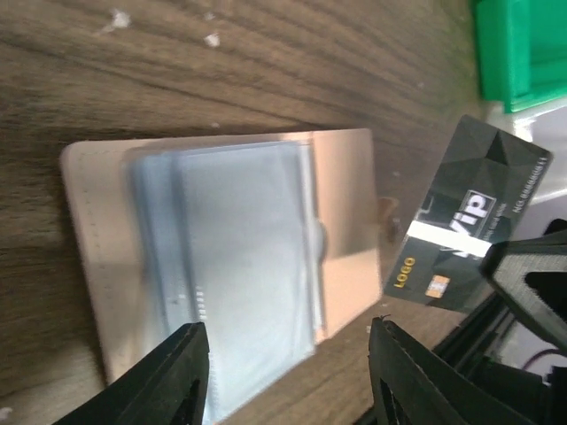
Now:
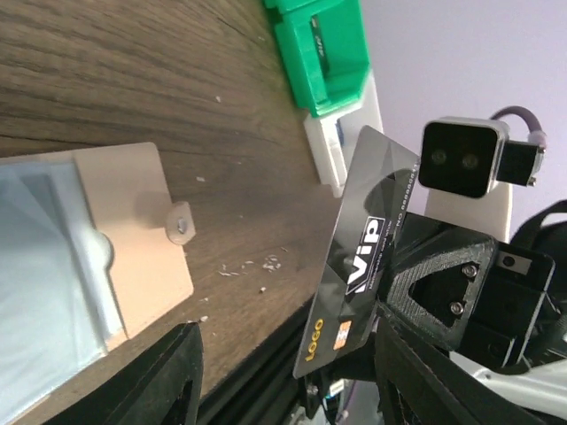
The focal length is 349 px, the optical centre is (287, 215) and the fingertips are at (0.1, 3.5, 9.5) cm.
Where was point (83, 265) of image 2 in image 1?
[308, 250]
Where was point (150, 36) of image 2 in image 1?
[375, 12]
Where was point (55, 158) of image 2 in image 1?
[299, 139]
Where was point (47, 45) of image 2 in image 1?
[300, 19]
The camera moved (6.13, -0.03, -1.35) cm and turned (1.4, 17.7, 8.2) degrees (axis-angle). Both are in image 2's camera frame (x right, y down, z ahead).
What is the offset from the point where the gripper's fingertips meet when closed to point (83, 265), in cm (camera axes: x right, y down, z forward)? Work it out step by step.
Same point in image 1: (308, 250)
Lens distortion: small
Without the rotation = (308, 250) rotated by (-1.4, -17.7, -8.2) degrees = (204, 264)
Disparity in x = 204 - 83 = 121 px
Pixels from centre = 204 - 287 = -83 px
Depth = (focal length × move right - pixels from centre × move ahead) / disparity = (349 × 6.13 - (-83) × (-1.35)) / 121 = (2139.37 - 112.05) / 121 = 2027.32 / 121 = 16.8 cm
Right of the camera = (x - centre x) × depth / focal length = (83 - 287) × 16.8 / 349 = -9.8 cm
Down from the camera = (y - centre y) × depth / focal length = (265 - 215) × 16.8 / 349 = 2.4 cm
Offset = (right, down, depth) - fingertips = (-9.8, 2.4, 16.8) - (0.1, 3.5, 9.5) = (-9.9, -1.1, 7.3) cm
Would closing now pinch that exact spot? no
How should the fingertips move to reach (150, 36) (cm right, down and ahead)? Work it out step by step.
Same point in image 1: (375, 12)
Lens distortion: small
Without the rotation = (375, 12) rotated by (-1.4, -17.7, -8.2) degrees = (237, 24)
Disparity in x = 237 - 150 = 87 px
Pixels from centre = 237 - 287 = -50 px
Depth = (focal length × move right - pixels from centre × move ahead) / disparity = (349 × 6.13 - (-50) × (-1.35)) / 87 = (2139.37 - 67.5) / 87 = 2071.87 / 87 = 23.8 cm
Right of the camera ≈ -9.5 cm
Down from the camera ≈ -12.4 cm
Offset = (right, down, depth) - fingertips = (-9.5, -12.4, 23.8) - (0.1, 3.5, 9.5) = (-9.6, -15.9, 14.3) cm
Would closing now pinch that exact spot? no
